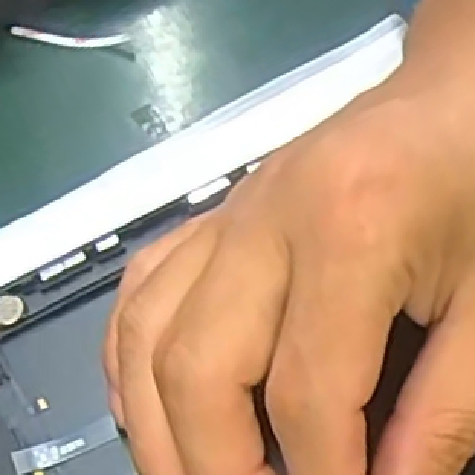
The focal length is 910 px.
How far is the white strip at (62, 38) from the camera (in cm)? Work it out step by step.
Endpoints: (8, 34), (130, 43)
Physical span ≈ 4.3 cm
Apparent span = √((130 - 8)² + (43 - 34)²) = 122 px
Distance = focal length × physical span / apparent span = 910 × 4.3 / 122 = 32.1 cm
